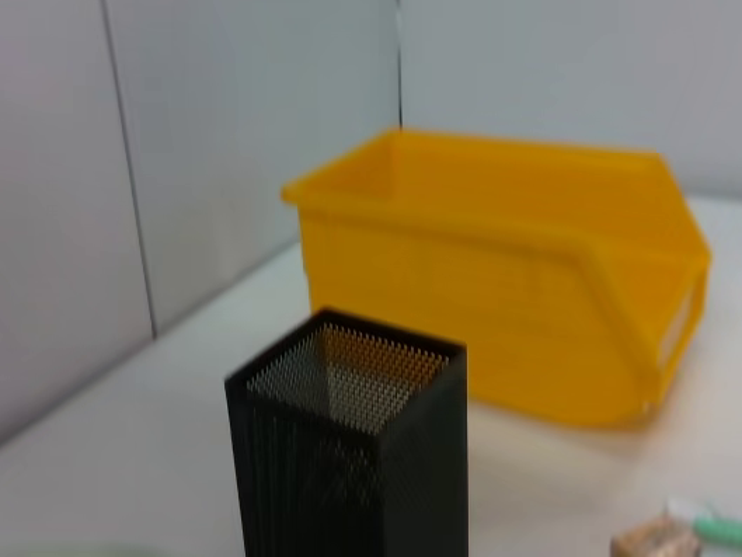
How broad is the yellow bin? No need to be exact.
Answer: 23 centimetres
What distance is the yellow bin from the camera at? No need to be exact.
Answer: 42 centimetres
